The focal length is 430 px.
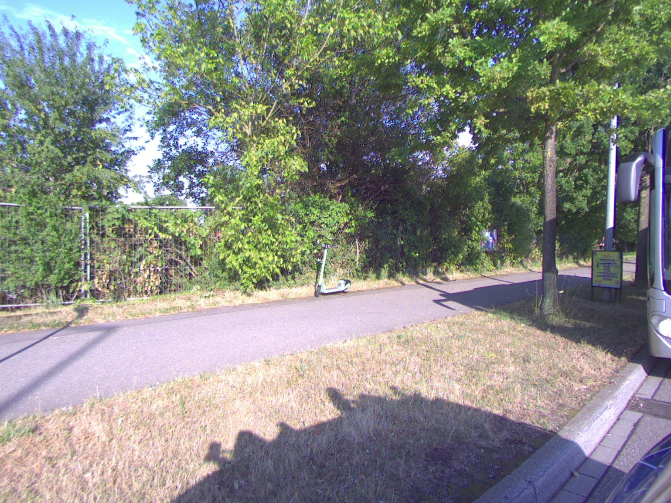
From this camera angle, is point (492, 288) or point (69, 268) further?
point (492, 288)

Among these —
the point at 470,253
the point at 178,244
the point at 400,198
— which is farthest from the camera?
the point at 470,253

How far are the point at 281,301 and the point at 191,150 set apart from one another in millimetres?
4513

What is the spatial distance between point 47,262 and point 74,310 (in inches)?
83.5

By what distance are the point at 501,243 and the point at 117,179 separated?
16408 millimetres

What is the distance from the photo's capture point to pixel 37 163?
309 inches

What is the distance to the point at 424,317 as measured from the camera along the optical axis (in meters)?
7.62

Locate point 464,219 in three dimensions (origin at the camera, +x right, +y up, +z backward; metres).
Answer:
(5.02, 1.20, -17.29)

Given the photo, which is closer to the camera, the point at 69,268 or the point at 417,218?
the point at 69,268

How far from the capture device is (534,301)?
10.2 m

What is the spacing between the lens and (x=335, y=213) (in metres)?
11.0

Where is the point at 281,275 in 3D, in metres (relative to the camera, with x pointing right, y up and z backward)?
(-1.22, -0.53, -9.75)

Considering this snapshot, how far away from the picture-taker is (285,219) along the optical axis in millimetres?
9754

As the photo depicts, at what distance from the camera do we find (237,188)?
9123 millimetres

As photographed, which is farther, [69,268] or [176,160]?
[176,160]

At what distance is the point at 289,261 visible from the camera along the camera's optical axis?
926 centimetres

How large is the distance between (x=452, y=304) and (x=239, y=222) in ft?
15.4

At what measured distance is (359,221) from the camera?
11.6 meters

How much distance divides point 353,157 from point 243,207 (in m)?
3.68

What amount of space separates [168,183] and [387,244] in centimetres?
637

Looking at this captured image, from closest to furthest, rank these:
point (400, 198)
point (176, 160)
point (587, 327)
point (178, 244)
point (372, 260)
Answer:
point (587, 327)
point (178, 244)
point (176, 160)
point (372, 260)
point (400, 198)

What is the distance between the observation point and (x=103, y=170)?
8364mm

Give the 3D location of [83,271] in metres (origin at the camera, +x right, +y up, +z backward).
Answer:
(-4.95, -0.38, -8.16)
